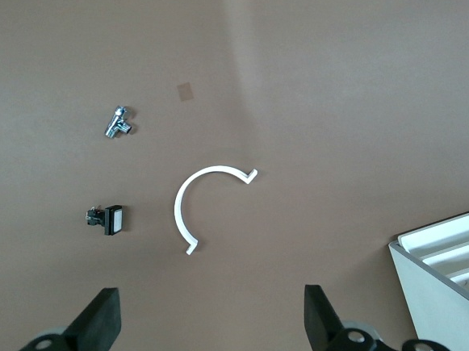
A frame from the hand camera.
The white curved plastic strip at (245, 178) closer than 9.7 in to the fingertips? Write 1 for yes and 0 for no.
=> 0
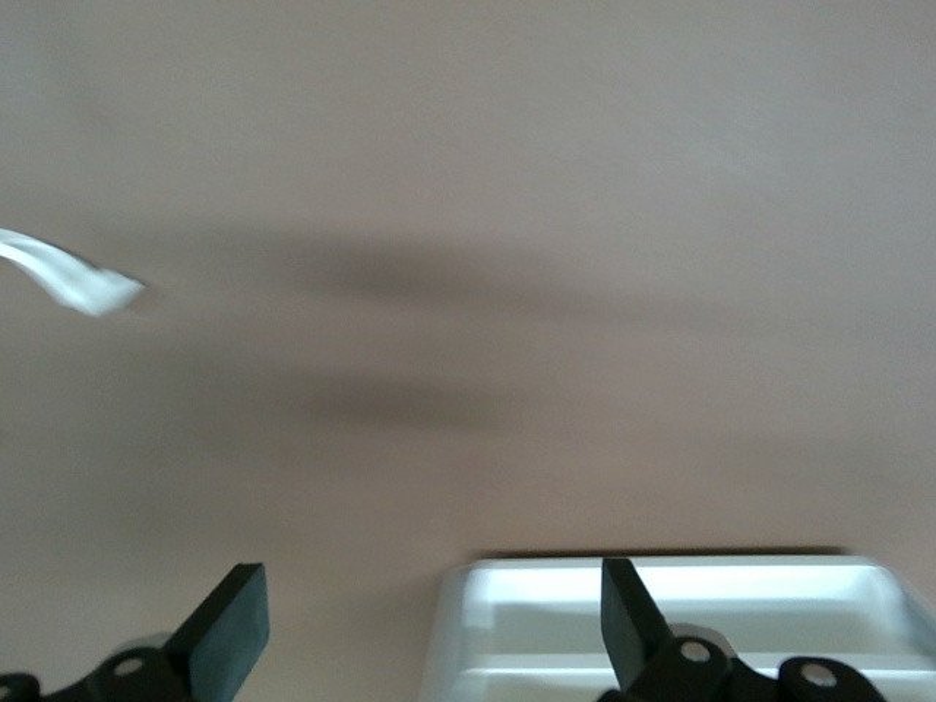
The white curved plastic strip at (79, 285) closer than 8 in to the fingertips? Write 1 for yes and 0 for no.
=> 0
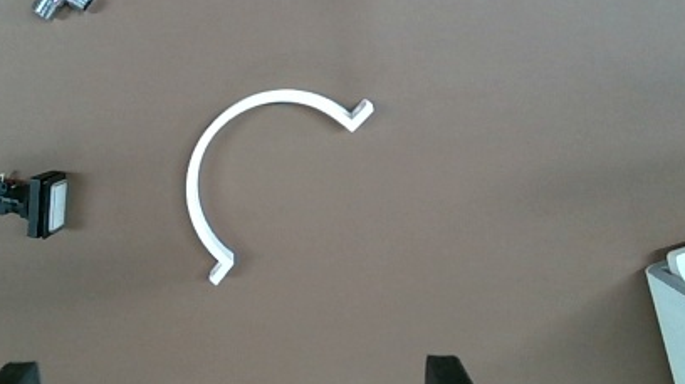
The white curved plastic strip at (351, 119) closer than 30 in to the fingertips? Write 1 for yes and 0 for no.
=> 1
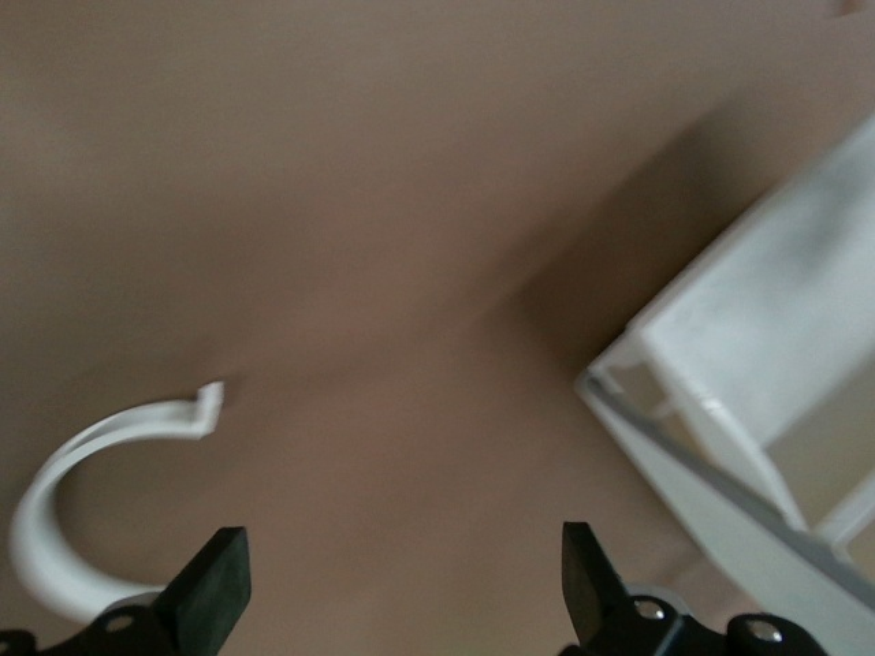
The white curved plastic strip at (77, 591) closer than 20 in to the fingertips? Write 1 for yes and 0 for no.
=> 1
